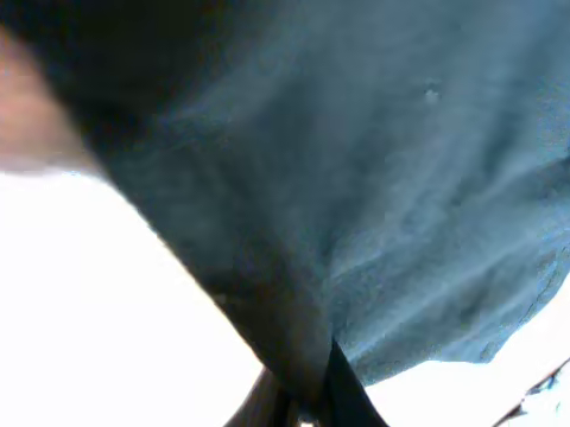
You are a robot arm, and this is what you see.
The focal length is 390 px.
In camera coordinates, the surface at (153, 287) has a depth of 100 mm.
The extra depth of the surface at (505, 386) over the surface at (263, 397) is 274 mm.
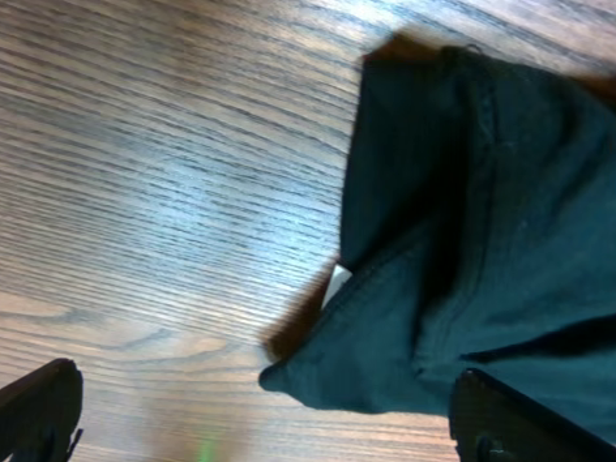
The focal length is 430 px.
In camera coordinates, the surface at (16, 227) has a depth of 147 mm.
